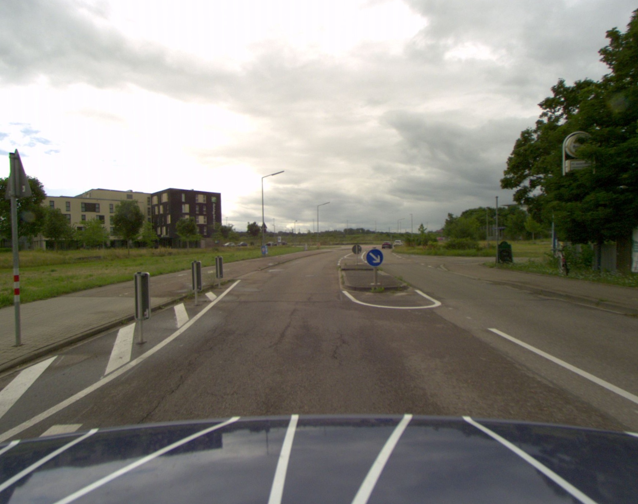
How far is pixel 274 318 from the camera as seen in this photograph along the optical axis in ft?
23.9

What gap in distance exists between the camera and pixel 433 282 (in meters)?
14.1

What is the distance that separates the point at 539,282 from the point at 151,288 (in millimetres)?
14288

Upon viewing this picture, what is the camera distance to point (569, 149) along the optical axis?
12.7m

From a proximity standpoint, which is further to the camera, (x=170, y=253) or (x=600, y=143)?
(x=170, y=253)

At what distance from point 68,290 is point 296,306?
786 cm

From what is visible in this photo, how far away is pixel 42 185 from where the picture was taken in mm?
24098

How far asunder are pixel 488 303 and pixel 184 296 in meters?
8.65

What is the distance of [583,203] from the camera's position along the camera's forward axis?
13.5 meters

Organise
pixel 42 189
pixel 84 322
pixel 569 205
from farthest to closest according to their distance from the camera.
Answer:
pixel 42 189
pixel 569 205
pixel 84 322

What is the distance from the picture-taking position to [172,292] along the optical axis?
35.9 feet

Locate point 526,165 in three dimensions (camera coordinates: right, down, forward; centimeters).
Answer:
(1184, -501, 2021)

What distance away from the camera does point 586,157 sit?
11508mm

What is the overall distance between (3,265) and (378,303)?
27598 mm

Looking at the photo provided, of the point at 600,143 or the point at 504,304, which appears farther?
the point at 600,143

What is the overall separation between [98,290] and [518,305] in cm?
1301

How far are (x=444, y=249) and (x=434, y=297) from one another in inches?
1316

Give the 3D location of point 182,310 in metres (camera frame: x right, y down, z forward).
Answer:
(-3.52, 1.50, 8.33)

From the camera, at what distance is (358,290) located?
11.0m

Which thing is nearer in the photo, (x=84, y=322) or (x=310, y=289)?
(x=84, y=322)

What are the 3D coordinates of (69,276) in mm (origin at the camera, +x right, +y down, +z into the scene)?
(-12883, 1264, 16278)

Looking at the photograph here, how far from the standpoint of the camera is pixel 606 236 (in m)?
11.8

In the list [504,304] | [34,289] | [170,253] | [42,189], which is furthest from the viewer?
[170,253]
